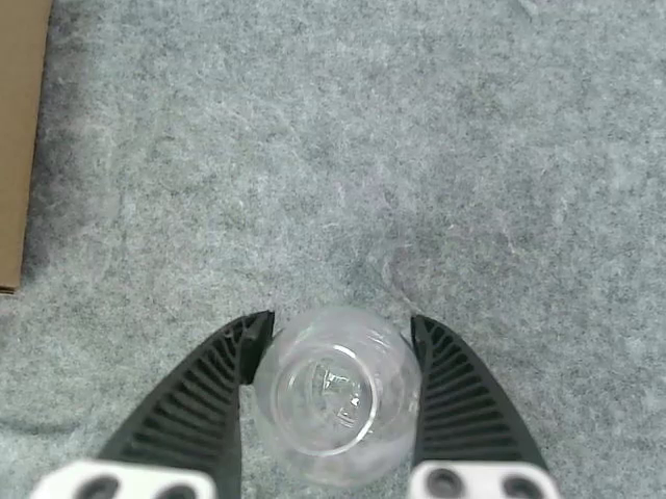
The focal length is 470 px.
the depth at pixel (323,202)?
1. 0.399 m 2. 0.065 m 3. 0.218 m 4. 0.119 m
3. 0.218 m
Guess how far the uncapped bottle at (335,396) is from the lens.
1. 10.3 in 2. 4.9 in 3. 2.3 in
2. 4.9 in
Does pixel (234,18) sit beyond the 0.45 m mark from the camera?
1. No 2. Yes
1. No
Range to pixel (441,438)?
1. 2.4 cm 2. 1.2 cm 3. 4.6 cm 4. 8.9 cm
4. 8.9 cm
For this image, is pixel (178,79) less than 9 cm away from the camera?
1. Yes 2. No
2. No
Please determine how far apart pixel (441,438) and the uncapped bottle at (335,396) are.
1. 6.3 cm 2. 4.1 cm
2. 4.1 cm
